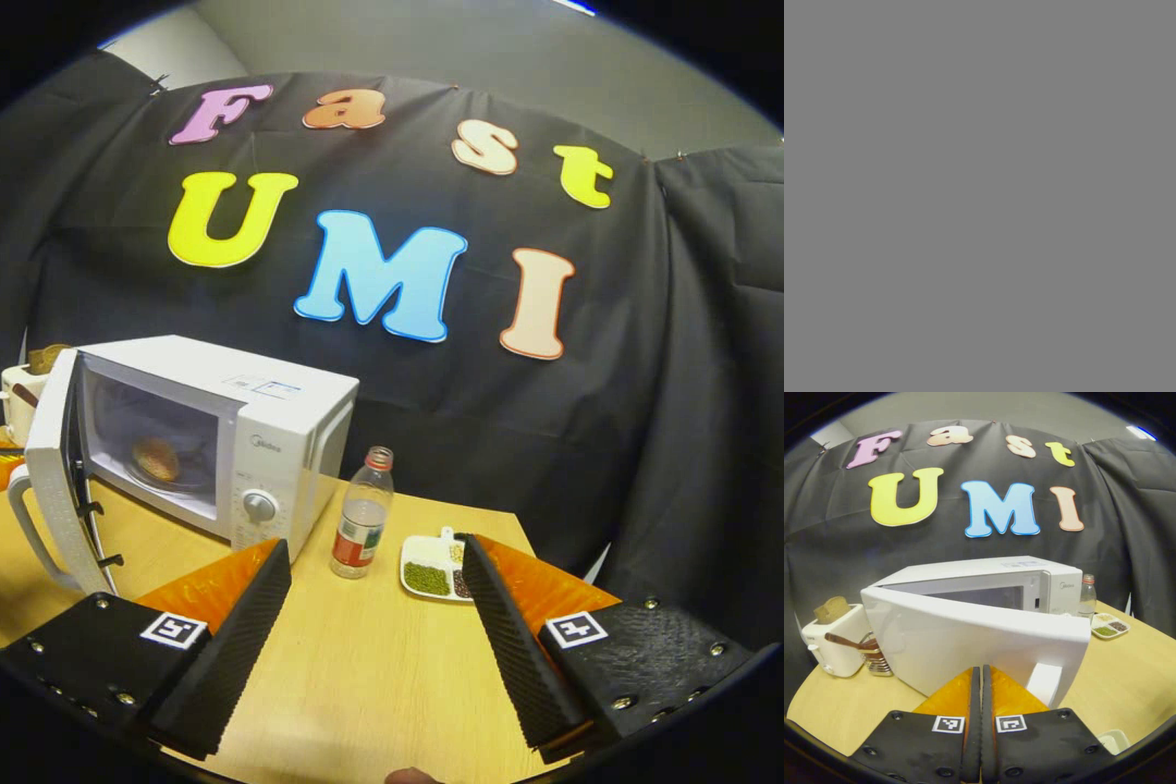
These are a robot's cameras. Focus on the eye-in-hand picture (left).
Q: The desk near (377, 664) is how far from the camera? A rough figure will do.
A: 28 centimetres
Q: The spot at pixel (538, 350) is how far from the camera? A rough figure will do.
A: 74 centimetres
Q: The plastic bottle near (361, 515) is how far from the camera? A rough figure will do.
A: 41 centimetres
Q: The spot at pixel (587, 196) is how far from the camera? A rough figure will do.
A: 68 centimetres
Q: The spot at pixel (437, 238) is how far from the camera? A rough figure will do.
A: 71 centimetres
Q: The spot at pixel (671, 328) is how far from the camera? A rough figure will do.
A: 62 centimetres
